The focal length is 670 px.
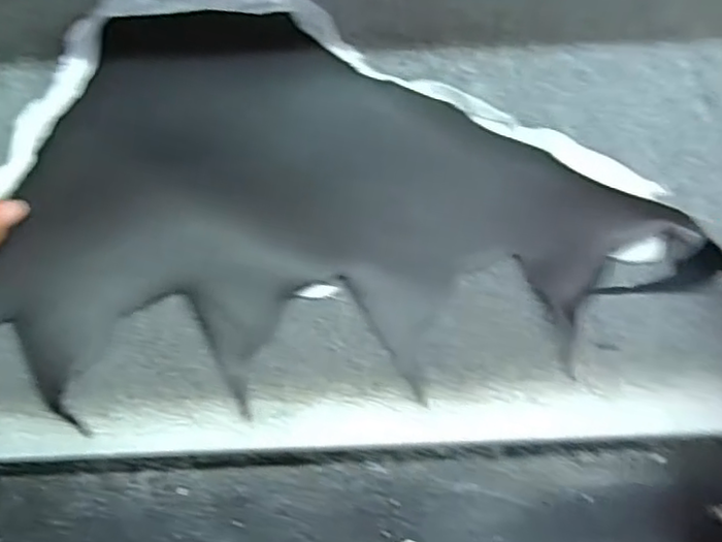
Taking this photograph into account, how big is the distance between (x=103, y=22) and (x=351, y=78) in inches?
7.32

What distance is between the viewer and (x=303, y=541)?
41.0cm

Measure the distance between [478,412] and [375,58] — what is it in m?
0.253

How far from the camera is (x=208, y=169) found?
0.441 m

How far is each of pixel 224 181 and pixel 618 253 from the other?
0.262m

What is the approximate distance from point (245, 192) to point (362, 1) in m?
0.176

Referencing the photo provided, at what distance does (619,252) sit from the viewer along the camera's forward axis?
462 mm

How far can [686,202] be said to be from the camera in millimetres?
480

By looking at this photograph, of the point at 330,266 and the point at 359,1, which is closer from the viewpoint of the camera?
the point at 330,266

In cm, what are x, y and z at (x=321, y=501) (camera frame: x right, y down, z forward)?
(-2.6, 14.1, 41.9)

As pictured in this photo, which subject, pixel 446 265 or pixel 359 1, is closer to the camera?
pixel 446 265

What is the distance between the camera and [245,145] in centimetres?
44.9

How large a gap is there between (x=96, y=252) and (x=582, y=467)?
0.337m

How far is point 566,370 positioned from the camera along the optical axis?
433 millimetres

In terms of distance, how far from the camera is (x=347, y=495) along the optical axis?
0.421 metres

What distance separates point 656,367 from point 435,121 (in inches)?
8.26

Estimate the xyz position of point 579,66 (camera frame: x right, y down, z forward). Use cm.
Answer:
(15.8, -15.1, 51.6)

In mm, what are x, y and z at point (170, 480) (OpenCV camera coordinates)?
(-119, 130, 412)

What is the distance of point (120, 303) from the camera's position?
40.9cm

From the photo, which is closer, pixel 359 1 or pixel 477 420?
pixel 477 420

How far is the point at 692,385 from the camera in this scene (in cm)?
44.1
